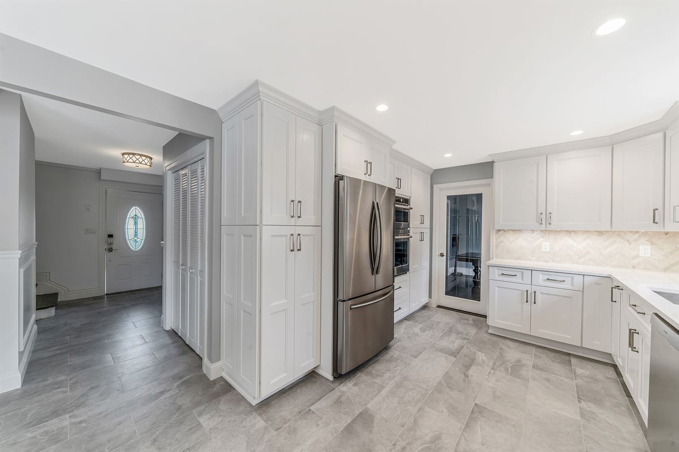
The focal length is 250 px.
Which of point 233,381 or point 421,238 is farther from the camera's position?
point 421,238

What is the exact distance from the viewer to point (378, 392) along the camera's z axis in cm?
220

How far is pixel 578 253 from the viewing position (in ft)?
10.9

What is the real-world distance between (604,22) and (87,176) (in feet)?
24.2

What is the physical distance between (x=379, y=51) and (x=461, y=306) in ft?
13.6

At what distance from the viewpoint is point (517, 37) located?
4.68ft

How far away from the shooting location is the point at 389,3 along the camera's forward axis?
1226 millimetres

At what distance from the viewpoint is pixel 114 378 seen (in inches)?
93.4

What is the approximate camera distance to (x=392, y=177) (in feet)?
11.9

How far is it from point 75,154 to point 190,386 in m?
4.33

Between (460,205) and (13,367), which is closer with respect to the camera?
(13,367)

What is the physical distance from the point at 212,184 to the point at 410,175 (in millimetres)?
2883

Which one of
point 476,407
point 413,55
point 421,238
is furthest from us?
point 421,238

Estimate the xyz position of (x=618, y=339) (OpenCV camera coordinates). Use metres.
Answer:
(2.73, 1.11, 2.44)

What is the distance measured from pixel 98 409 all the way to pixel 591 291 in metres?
4.79

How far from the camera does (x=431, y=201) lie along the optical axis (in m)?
4.62

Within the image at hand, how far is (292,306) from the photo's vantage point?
7.22 feet

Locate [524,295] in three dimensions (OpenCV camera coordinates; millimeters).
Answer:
(2342, 875, 3162)

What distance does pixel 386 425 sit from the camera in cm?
183

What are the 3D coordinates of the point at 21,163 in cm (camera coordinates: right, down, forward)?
(-294, -58, 231)

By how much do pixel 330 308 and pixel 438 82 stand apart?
2105 millimetres

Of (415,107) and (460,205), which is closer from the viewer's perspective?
(415,107)

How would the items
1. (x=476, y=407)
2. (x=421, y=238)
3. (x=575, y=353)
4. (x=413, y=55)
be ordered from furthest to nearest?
(x=421, y=238), (x=575, y=353), (x=476, y=407), (x=413, y=55)
